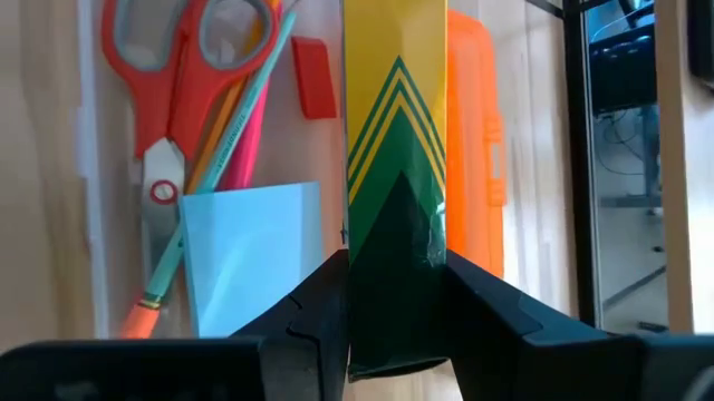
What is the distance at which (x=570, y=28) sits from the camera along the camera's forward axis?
437 mm

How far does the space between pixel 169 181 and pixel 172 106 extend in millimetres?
35

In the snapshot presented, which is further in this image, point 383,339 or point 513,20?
point 513,20

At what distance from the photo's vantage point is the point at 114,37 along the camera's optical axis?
0.16 meters

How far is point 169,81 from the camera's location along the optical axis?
0.543 feet

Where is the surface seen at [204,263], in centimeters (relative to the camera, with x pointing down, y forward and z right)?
(2.8, 16.2, -7.2)

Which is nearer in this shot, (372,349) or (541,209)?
(372,349)

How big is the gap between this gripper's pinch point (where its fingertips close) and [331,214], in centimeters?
12.4

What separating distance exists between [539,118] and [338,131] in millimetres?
275

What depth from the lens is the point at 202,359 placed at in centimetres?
3.4

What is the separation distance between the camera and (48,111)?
14.4 centimetres

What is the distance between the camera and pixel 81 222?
0.15 m

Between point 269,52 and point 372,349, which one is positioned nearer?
point 372,349

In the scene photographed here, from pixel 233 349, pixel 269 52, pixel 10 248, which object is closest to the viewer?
pixel 233 349

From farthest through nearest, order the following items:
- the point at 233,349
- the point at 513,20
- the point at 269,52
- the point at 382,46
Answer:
the point at 513,20 > the point at 269,52 > the point at 382,46 > the point at 233,349

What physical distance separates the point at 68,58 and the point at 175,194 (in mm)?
69

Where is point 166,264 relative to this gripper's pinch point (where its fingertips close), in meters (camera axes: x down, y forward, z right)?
(0.009, 0.048, -0.097)

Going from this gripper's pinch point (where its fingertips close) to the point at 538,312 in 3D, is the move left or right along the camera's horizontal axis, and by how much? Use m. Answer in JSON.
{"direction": "right", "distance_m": 0.021}

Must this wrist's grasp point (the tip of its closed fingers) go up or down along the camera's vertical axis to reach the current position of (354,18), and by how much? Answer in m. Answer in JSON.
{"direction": "up", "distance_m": 0.062}

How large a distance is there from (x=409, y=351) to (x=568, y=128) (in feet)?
1.48

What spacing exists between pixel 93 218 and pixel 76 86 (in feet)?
0.18

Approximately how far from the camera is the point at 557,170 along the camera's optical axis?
429 mm

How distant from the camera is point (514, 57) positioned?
14.40 inches

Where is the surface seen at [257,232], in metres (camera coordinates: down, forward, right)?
(0.015, 0.178, -0.053)

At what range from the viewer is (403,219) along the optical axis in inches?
3.41

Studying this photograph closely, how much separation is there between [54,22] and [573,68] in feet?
1.61

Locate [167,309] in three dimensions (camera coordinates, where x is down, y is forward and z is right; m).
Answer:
(0.051, 0.171, -0.094)
